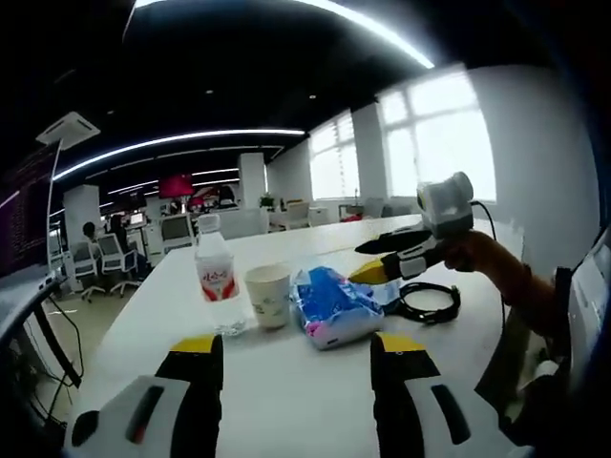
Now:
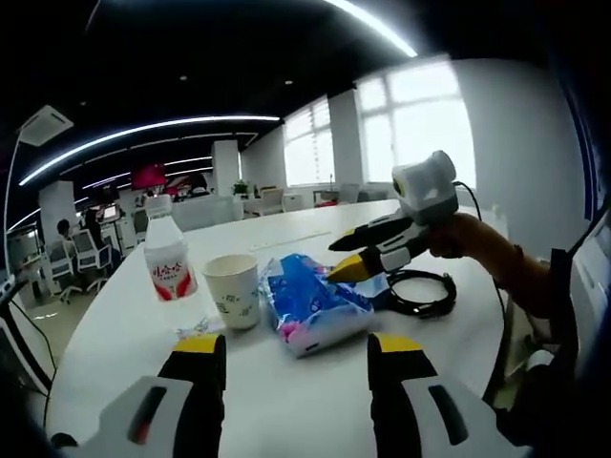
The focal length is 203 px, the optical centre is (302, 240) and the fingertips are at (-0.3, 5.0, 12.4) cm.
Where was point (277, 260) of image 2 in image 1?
[305, 272]
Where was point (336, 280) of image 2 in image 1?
[357, 282]
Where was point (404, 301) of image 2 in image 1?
[412, 308]
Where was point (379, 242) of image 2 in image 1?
[400, 250]
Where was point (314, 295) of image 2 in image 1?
[336, 300]
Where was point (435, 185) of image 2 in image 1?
[454, 203]
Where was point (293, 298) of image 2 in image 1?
[318, 303]
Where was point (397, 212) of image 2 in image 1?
[419, 224]
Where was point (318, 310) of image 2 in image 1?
[338, 311]
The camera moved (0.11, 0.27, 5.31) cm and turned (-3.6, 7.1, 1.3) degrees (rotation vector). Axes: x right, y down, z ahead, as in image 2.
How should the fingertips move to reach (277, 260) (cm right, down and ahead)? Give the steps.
Match in image 1: (305, 272)
Lens distortion: small
Without the rotation = (305, 272) rotated by (3.6, -7.1, -1.3) degrees = (280, 259)
Shift in x = 280 - 277 = 3 px, too small to triangulate
Depth by eye ~ 38.5 cm
Right of the camera ~ -4.9 cm
Down from the camera ~ 4.0 cm
From the fingertips = (right, down, depth) - fingertips = (-4.9, 4.0, 38.5) - (-0.3, 5.0, 12.4) = (-4.6, -1.0, 26.1) cm
Between the fingers? no
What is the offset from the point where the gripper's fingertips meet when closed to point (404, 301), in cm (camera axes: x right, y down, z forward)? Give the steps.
Match in image 1: (412, 308)
Lens distortion: too large to triangulate
Depth by eye ~ 24.5 cm
Right of the camera ~ 14.0 cm
Down from the camera ~ 8.4 cm
From the fingertips = (right, down, depth) - fingertips = (14.0, 8.4, 24.5) - (-0.3, 5.0, 12.4) = (14.3, 3.4, 12.1) cm
Between the fingers? no
